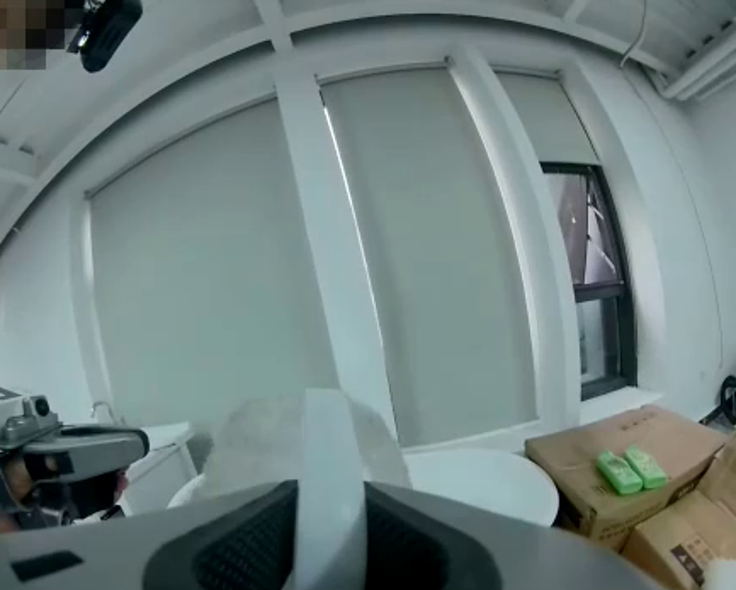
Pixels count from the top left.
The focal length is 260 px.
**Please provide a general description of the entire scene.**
A wide-angle view shows a white room with tall windows, most of which are covered by pale grey blinds, while the one on the right is partly uncovered. Grey and black equipment occupies the bottom edge, with another mechanical device at the left and a round white surface behind. Cardboard boxes stand at the lower right, one of them bearing two small green packages.

**Let me check the distance from the point at (478, 483) to point (211, 215).**
Going straight from the point at (478, 483) to point (211, 215) covers 164.6 cm.

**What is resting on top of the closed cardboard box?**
Two small green and white packages

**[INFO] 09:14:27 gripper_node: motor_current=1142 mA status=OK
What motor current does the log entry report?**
1142 mA

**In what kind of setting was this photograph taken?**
It was taken indoors, in a white-walled room with tall windows largely covered by pale blinds.

